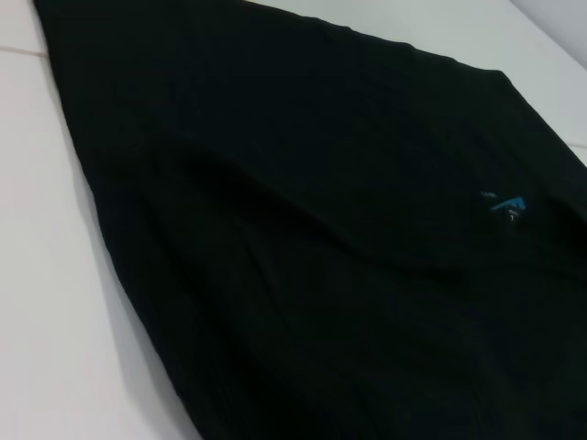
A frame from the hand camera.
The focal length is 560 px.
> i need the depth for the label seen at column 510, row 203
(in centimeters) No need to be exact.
approx. 43 cm
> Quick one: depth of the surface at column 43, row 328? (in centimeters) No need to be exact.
approx. 20 cm
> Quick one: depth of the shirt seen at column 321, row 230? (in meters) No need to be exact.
approx. 0.29 m
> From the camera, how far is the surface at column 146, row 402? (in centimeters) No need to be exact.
approx. 19 cm
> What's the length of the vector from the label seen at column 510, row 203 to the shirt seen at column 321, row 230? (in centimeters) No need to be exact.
approx. 20 cm
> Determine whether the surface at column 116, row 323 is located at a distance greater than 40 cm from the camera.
no
